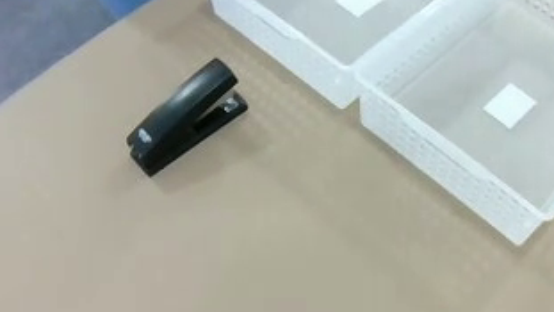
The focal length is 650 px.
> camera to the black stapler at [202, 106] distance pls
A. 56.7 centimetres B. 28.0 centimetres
A. 56.7 centimetres
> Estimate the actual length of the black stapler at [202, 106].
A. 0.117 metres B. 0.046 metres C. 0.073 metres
A. 0.117 metres
